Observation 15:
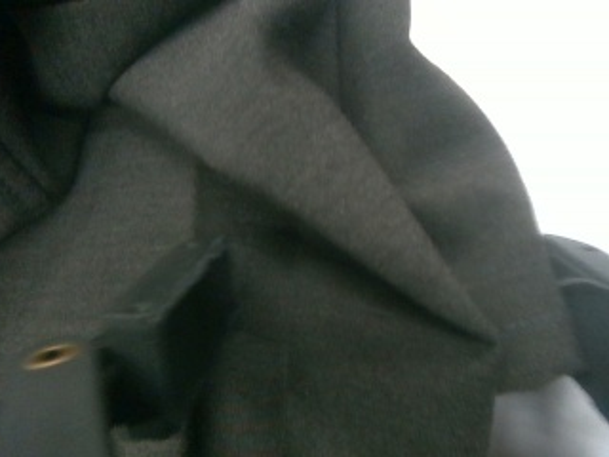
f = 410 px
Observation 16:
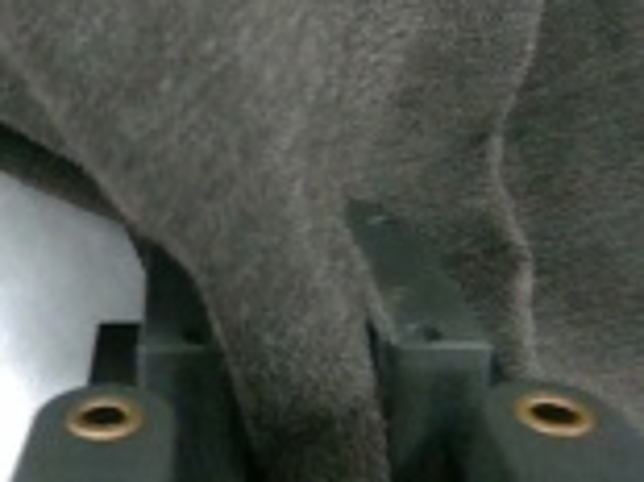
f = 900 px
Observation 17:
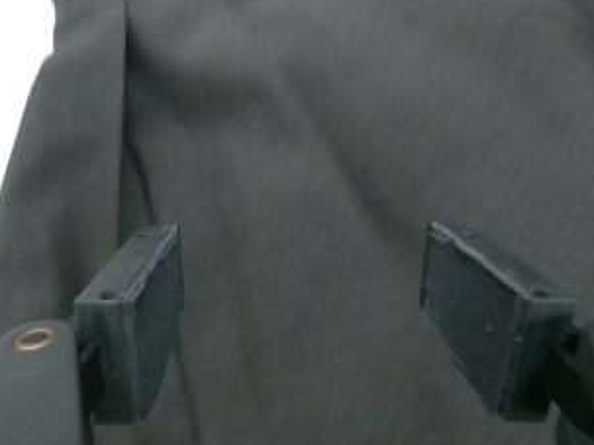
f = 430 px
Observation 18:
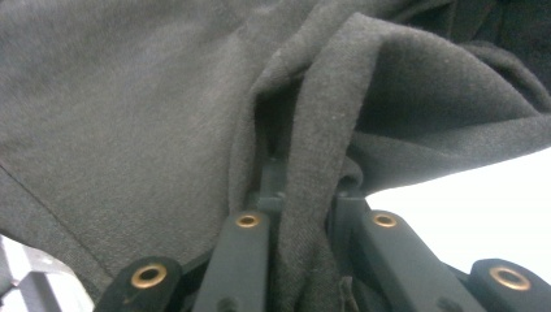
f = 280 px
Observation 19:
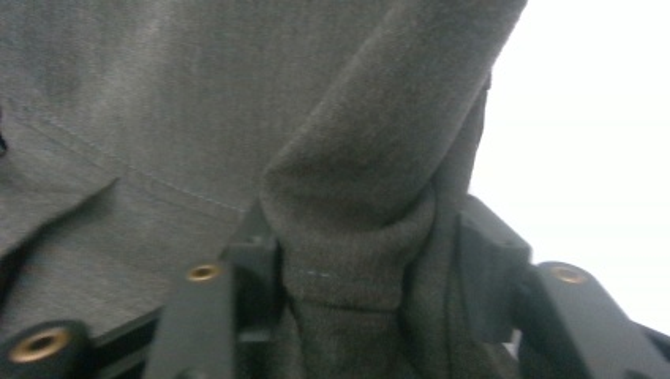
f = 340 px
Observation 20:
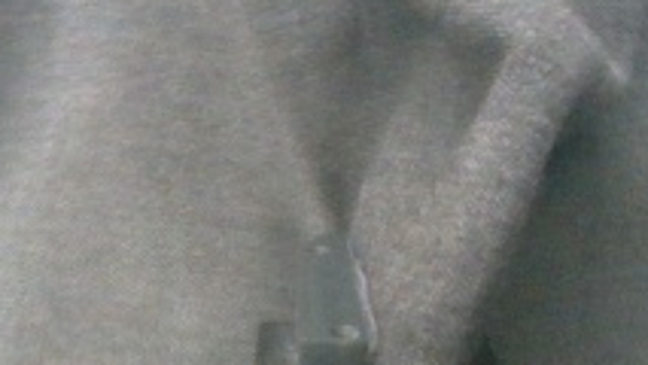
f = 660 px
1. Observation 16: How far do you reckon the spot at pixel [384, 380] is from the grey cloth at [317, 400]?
0.6 centimetres
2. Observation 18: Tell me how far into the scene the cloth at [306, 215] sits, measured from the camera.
7.5 centimetres
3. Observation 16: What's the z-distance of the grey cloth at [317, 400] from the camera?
8.1 centimetres
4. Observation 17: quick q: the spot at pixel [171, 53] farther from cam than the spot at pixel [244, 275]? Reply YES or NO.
YES
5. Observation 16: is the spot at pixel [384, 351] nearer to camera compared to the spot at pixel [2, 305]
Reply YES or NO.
YES
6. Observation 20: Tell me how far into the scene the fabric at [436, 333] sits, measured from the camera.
8.0 centimetres
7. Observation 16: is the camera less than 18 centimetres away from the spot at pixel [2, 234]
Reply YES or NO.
YES
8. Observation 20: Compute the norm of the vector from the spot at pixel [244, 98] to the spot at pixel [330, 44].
2.2 centimetres
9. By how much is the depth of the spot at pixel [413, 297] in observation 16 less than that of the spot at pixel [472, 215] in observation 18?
13.5 centimetres
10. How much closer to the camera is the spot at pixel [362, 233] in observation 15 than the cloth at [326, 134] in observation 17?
13.2 centimetres
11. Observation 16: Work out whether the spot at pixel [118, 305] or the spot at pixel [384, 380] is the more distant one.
The spot at pixel [118, 305]
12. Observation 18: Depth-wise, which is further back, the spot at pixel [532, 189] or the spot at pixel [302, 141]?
The spot at pixel [532, 189]
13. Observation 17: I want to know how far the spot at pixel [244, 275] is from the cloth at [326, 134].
8.2 centimetres
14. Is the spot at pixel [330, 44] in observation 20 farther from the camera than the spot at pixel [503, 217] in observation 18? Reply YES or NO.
NO
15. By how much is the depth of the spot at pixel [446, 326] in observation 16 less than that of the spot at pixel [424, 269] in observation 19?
2.1 centimetres
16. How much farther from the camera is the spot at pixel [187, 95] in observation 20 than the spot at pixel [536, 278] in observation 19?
7.4 centimetres
